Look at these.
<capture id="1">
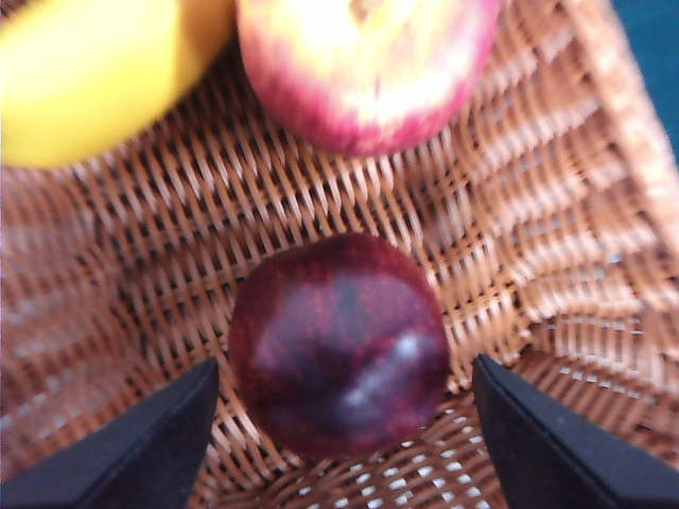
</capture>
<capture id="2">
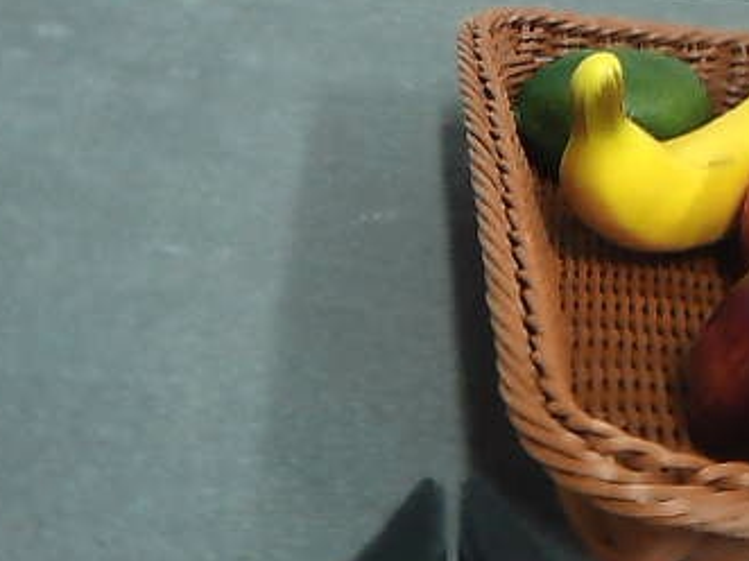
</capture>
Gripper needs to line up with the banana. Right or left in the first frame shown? Left
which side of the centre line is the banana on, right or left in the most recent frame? Right
